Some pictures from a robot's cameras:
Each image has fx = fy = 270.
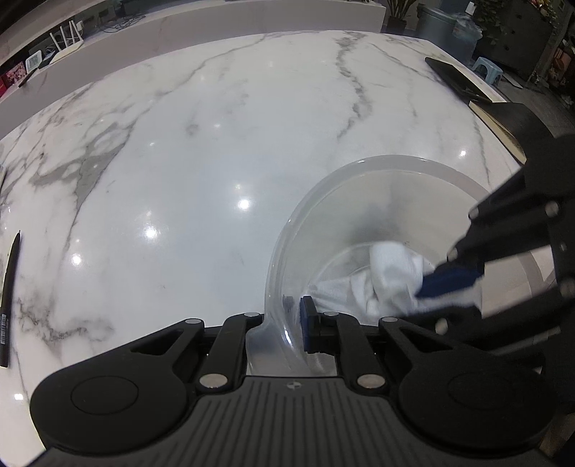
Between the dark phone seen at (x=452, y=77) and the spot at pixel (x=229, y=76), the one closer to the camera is the spot at pixel (x=229, y=76).
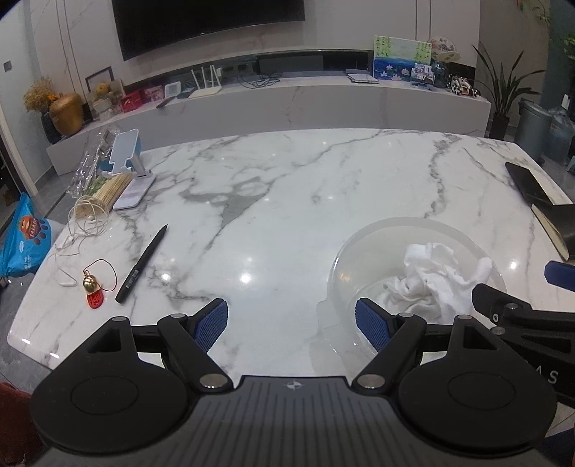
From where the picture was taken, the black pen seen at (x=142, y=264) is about 28.0 centimeters away.
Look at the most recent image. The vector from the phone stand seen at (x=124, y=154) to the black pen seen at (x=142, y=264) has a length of 22.1 centimeters.
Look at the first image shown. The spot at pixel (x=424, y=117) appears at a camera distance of 26.7 centimeters.
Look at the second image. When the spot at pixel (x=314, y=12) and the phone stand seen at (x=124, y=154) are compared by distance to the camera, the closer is the phone stand seen at (x=124, y=154).
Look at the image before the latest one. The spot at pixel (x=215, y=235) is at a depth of 17.3 centimeters.
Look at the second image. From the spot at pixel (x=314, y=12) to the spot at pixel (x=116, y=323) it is 156.8 centimeters.
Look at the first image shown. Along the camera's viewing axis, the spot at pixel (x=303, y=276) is 15.5 centimeters out.
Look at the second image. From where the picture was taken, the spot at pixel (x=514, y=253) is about 26.6 centimeters away.
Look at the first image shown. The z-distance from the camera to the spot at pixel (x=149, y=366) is 6.1 centimeters.
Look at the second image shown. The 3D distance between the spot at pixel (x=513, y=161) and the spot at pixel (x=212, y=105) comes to 130.6 centimeters.
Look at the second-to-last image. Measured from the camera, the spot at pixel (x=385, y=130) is 24.5 centimeters away.
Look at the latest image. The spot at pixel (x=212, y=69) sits 122.7 centimeters from the camera.
